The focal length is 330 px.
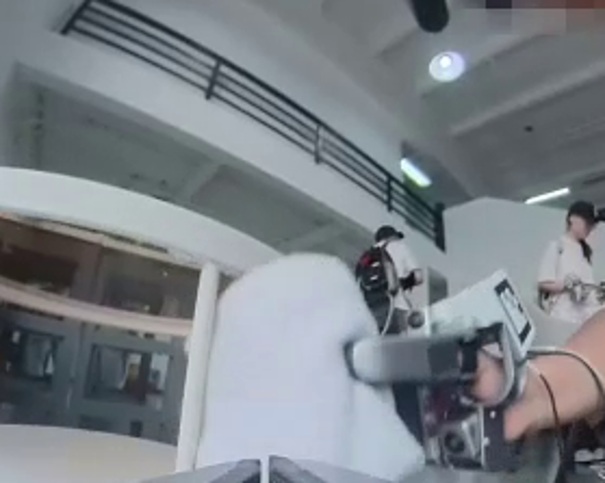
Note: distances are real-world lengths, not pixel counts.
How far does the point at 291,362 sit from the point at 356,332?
0.147 ft

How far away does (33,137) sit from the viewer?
3173 mm

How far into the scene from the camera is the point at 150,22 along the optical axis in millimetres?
3091

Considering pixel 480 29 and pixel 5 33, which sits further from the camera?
pixel 480 29

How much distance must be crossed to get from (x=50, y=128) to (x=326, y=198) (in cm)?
331.1

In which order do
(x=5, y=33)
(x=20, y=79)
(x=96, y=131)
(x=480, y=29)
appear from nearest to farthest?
(x=5, y=33)
(x=20, y=79)
(x=96, y=131)
(x=480, y=29)

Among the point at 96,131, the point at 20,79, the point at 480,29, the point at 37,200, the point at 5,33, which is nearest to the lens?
the point at 37,200

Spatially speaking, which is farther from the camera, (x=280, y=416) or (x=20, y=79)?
(x=20, y=79)

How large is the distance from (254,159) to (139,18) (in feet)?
6.671

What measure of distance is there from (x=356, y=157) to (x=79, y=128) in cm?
366.3

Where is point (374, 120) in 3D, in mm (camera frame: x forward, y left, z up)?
(5478, -1203, 2028)

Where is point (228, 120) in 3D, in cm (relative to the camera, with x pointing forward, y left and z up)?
(318.2, 70.2, 122.4)

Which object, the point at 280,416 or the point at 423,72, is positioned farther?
the point at 423,72

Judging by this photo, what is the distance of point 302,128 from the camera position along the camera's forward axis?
4.239m

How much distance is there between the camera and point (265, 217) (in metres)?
4.668

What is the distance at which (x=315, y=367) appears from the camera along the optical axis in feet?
0.583

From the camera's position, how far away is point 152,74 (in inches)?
108.12

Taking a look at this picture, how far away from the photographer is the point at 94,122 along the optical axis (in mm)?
3093

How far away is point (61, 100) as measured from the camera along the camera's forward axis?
2.780 m

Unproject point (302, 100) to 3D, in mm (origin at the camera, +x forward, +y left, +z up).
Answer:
(4418, -30, 1917)

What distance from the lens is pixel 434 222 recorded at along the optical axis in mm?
6010

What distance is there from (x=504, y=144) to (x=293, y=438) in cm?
849.3

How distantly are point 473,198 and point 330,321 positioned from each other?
26.907ft
